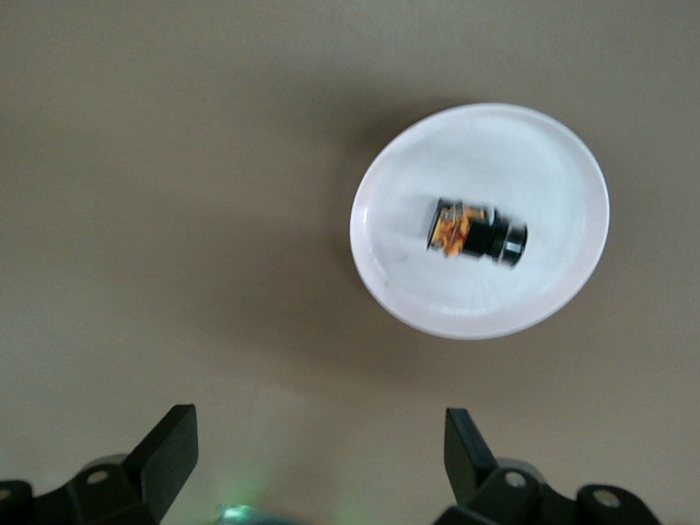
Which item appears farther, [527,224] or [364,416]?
[364,416]

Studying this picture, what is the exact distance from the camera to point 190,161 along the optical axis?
331 mm

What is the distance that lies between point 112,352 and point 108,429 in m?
0.128

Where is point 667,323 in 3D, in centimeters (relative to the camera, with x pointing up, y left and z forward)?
(-4.9, -26.0, 34.6)

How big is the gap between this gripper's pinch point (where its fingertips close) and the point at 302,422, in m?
0.315

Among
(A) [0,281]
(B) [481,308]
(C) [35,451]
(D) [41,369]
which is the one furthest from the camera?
(C) [35,451]

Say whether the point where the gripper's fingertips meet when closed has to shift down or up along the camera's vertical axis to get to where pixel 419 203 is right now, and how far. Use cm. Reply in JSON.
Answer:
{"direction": "up", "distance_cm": 10.6}

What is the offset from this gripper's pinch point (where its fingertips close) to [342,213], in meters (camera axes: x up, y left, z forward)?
(0.100, -0.003, 0.173)

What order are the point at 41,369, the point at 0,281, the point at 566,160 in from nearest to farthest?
1. the point at 566,160
2. the point at 0,281
3. the point at 41,369

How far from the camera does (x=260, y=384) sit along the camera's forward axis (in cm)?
43.5

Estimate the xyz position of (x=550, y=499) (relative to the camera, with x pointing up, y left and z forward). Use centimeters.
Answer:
(-5.8, -4.9, 10.3)

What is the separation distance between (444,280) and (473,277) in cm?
2.3

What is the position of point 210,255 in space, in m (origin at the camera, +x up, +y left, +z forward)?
(0.008, 0.124, 0.369)

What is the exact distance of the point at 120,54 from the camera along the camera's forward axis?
0.983 feet

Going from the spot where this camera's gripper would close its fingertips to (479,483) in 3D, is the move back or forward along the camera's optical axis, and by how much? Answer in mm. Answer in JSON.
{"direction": "back", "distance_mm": 51}

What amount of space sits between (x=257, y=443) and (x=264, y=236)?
26.2cm

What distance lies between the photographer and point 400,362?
400 mm

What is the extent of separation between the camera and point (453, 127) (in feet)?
0.951

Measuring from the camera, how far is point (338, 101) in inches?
11.70

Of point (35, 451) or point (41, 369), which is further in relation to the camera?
point (35, 451)

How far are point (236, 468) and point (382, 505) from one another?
0.181 meters

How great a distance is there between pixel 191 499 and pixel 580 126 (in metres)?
0.605

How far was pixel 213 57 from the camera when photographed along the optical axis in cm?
29.3

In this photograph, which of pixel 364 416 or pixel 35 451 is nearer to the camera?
pixel 364 416

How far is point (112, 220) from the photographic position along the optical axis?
365 millimetres

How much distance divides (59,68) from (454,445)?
36.6cm

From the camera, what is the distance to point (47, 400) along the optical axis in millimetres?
491
